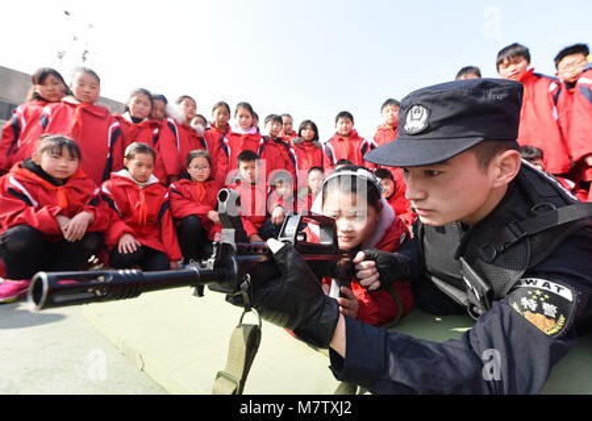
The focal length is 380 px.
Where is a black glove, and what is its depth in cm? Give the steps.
Pixel: (295, 299)
Endpoints: (267, 242), (330, 340)
Size in the image = sqrt((330 - 267)^2 + (340 - 242)^2) = 117 px
Actual size ≈ 18.4 cm
Distance = focal length * actual size / size in the image = 380 * 18.4 / 117 = 59.8 cm
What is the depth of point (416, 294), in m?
1.00
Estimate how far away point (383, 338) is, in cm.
59.0
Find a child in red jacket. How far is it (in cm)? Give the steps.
Pixel: (363, 234)
Endpoints: (346, 166), (383, 324)
Size in the image = sqrt((383 - 346)^2 + (324 - 166)^2) = 162 px
Actual size ≈ 41.6 cm
Distance = focal length * actual size / size in the image = 380 * 41.6 / 162 = 97.6 cm
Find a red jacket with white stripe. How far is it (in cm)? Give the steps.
Pixel: (380, 299)
Endpoints: (383, 200), (383, 324)
Size in the image = 324 - 200 = 124 px
Actual size ≈ 30.9 cm
Distance = focal length * actual size / size in the image = 380 * 30.9 / 124 = 94.7 cm
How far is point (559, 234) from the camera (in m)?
0.62
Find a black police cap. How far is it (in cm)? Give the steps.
Pixel: (451, 121)
Endpoints: (365, 157), (522, 90)
Size in the image = sqrt((522 - 365)^2 + (157 - 90)^2) = 171 px
Actual size ≈ 28.7 cm
Distance = focal length * actual size / size in the image = 380 * 28.7 / 171 = 63.8 cm
